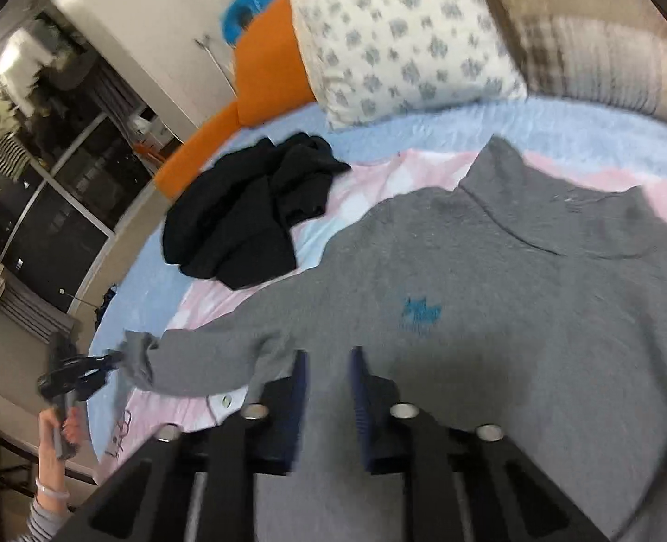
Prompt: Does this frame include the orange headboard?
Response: Yes.

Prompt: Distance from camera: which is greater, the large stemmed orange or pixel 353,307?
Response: Not in frame.

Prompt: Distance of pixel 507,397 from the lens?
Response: 5.1in.

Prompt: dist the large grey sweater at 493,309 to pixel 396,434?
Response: 5.2in.

